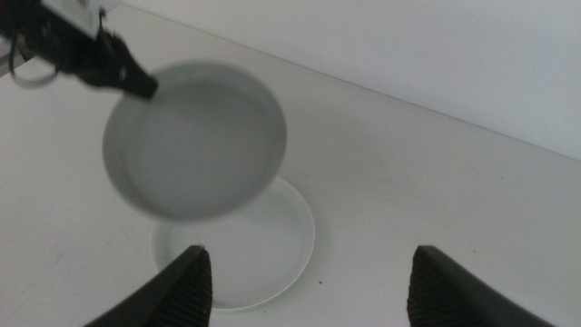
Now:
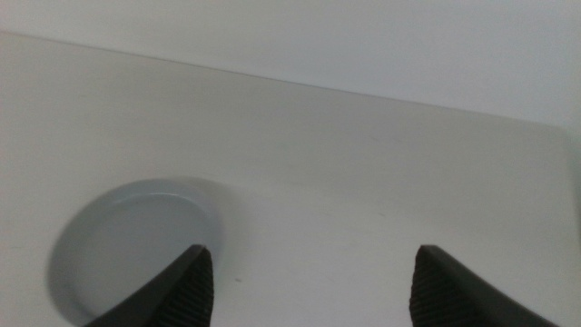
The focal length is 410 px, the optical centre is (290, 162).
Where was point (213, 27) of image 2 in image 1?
[342, 32]
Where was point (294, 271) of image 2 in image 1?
[380, 287]
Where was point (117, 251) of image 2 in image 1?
[218, 225]
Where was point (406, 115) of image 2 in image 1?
[526, 155]
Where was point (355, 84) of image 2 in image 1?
[475, 111]
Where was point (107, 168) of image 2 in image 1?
hidden
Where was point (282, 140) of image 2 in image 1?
[388, 154]
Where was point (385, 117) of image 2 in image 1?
[502, 152]
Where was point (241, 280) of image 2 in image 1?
[326, 282]
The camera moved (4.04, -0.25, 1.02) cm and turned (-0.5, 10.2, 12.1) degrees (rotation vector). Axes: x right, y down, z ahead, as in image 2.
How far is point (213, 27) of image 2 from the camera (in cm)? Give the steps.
Same point in image 1: (342, 32)
Lens distortion: small
Without the rotation = (342, 32) rotated by (0.5, -10.2, -12.1) degrees = (240, 28)
Disparity in x = 240 − 213 = 27 px
Pixels from centre = 240 − 290 = -50 px
Depth = (focal length × move right − pixels from centre × move ahead) ÷ disparity = (410 × 4.04 − (-50) × 1.02) ÷ 27 = (1656.4 − (-51)) ÷ 27 = 1707.4 ÷ 27 = 63.2 cm
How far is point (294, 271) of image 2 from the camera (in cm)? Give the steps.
Same point in image 1: (380, 287)
Lens distortion: small
Without the rotation = (380, 287) rotated by (0.5, -10.2, -12.1) degrees = (329, 266)
Disparity in x = 329 − 294 = 35 px
Pixels from centre = 329 − 290 = 39 px
Depth = (focal length × move right − pixels from centre × move ahead) ÷ disparity = (410 × 4.04 − 39 × 1.02) ÷ 35 = (1656.4 − 39.78) ÷ 35 = 1616.62 ÷ 35 = 46.2 cm
